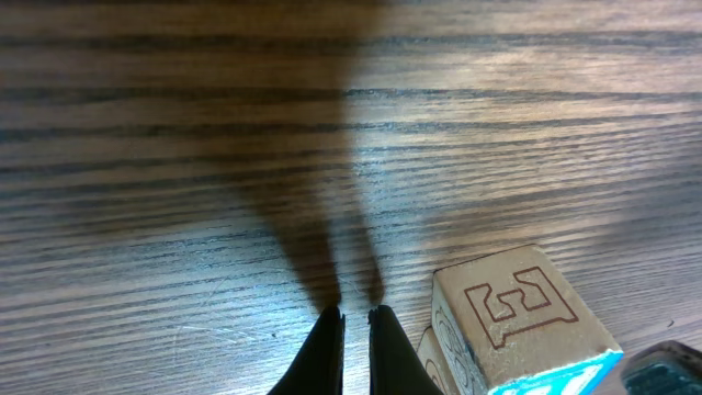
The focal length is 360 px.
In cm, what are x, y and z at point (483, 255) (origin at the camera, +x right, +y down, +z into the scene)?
(3.4, 1.5, 9.3)

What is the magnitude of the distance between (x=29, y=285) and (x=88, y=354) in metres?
0.028

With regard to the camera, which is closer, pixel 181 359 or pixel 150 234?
pixel 150 234

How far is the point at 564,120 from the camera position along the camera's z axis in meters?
0.069

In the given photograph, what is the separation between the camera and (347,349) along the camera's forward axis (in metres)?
0.112

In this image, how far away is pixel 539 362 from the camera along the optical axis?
7.4 centimetres

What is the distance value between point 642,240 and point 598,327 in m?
0.047

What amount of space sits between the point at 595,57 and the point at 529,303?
5.4 centimetres

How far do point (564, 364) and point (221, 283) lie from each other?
7.5 cm

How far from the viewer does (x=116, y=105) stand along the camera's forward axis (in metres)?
0.050

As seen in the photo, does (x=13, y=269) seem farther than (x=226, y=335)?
No

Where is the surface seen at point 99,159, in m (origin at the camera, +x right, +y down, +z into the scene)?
(-0.039, -0.006, 0.055)

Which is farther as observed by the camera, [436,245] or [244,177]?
[436,245]

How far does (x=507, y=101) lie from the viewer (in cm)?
6.3

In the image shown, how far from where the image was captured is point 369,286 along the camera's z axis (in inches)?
3.62

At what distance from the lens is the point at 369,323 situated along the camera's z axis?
0.337 ft

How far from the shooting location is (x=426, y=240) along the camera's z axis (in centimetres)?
8.5
